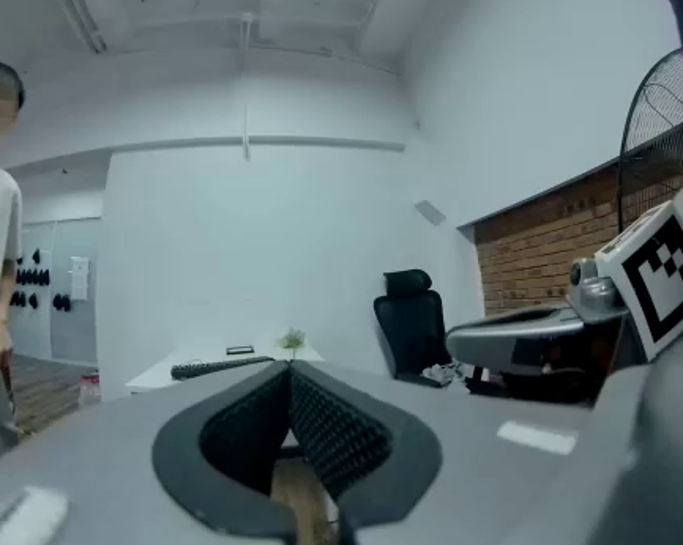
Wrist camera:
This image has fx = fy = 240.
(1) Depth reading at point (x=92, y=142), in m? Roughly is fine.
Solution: about 1.0m
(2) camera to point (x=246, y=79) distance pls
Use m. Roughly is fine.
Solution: about 1.4m
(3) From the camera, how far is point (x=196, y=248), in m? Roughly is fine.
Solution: about 1.3m
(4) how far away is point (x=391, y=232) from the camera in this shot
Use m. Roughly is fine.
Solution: about 1.7m
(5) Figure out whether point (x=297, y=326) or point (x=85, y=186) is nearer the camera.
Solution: point (x=297, y=326)
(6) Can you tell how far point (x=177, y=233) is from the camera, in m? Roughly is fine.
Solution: about 1.2m
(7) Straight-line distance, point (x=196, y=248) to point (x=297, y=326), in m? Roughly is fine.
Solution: about 0.8m
